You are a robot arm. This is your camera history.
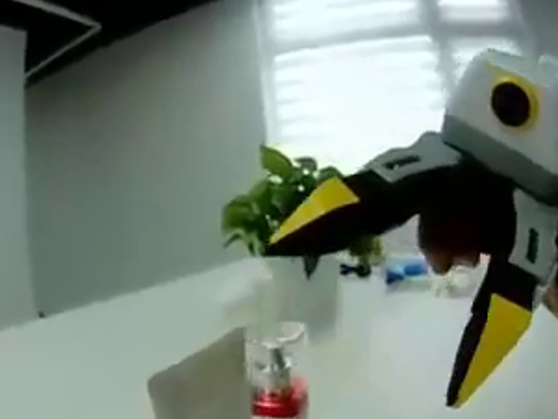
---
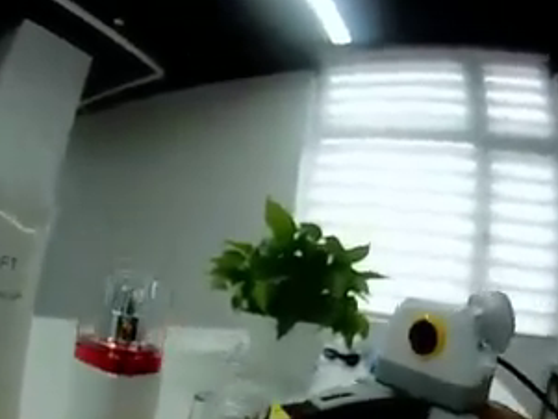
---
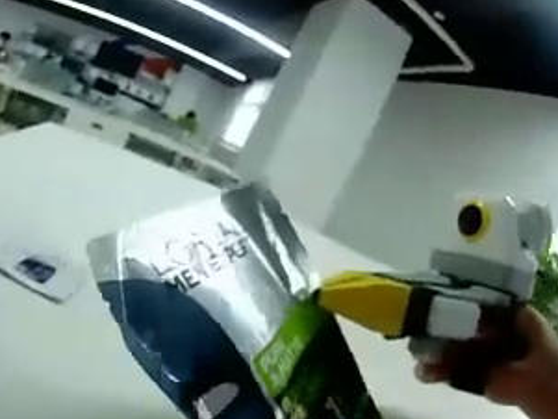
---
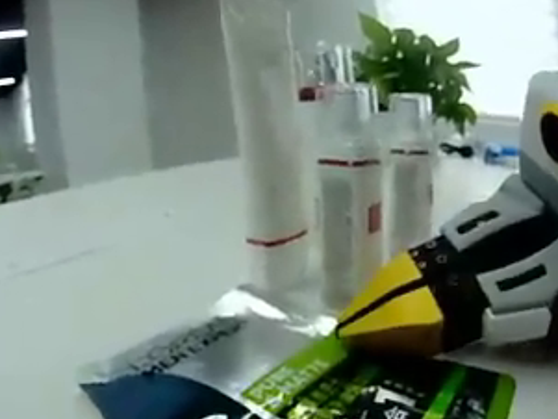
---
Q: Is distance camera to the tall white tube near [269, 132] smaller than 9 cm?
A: No
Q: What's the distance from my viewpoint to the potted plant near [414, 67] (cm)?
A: 88 cm
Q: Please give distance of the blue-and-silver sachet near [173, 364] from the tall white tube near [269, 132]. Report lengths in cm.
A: 14 cm
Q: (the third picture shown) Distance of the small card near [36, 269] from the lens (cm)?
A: 20 cm
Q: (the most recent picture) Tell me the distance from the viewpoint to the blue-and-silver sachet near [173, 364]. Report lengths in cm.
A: 16 cm
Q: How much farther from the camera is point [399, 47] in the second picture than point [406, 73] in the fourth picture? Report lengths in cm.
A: 177 cm
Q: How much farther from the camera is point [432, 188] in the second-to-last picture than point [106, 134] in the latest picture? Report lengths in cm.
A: 83 cm
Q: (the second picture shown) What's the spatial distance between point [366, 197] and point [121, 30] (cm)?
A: 216 cm
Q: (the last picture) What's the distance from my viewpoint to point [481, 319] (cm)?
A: 15 cm
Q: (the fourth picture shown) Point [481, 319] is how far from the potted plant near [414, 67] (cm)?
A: 87 cm
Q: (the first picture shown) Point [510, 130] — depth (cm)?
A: 18 cm
